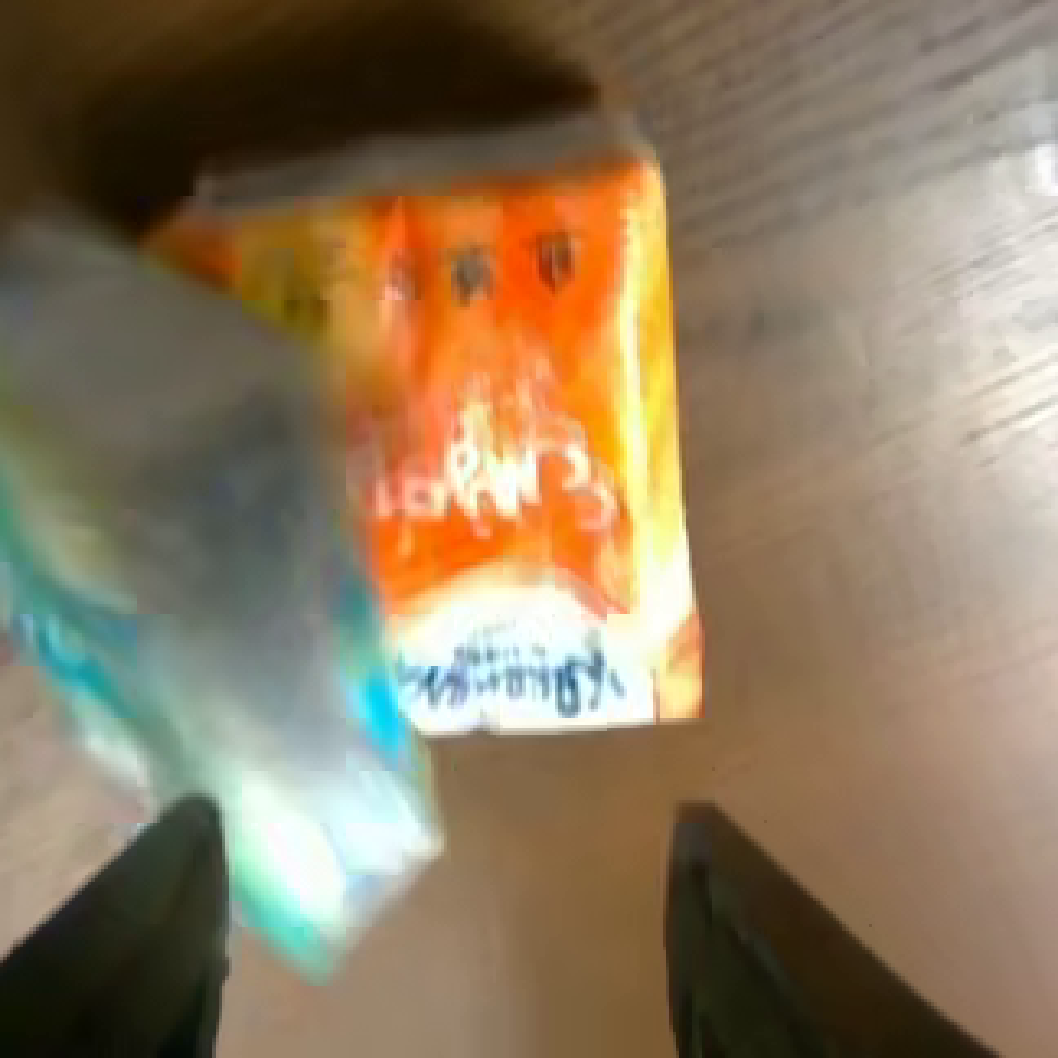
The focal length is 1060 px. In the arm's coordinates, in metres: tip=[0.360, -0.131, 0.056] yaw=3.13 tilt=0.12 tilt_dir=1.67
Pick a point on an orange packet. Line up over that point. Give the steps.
Orange packet: at (455, 256)
Spot straight below the gripper: (437, 591)
Gap right in the image: about 0.002 m
Gap up in the image: about 0.040 m
Image right, in the arm's axes = (cos(yaw), sin(yaw)) = (cos(3.13), sin(3.13)) = (-1.000, 0.012)
Image up, in the arm's axes = (-sin(yaw), cos(yaw)) = (-0.012, -1.000)
Move = gap right * image right + gap up * image up = 0.002 * (-1.000, 0.012) + 0.040 * (-0.012, -1.000) = (-0.002, -0.040) m
Target = tip + move = (0.360, -0.131) + (-0.002, -0.040) = (0.358, -0.171) m
Distance to move = sqrt((-0.002)^2 + (-0.040)^2) = 0.040 m
Lined up already (within 0.02 m)? 0.040 >= 0.02, so no
